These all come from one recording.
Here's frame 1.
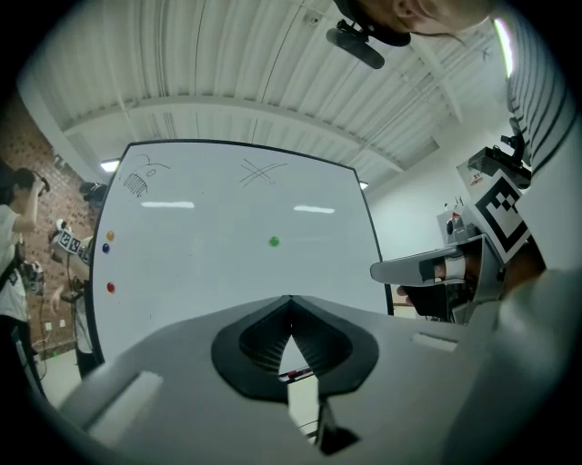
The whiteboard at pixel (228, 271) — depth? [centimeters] Approximately 37.4cm.
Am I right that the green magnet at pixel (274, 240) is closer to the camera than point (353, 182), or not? Yes.
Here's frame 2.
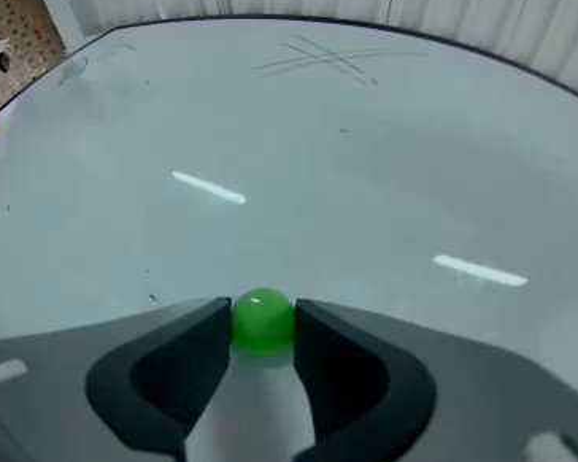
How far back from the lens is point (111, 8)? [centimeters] Approximately 123.7cm.
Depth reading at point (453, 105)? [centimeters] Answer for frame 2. Approximately 19.1cm.
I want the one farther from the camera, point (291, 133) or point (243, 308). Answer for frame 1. Point (291, 133).
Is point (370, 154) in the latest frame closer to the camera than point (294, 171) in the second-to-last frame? Yes.
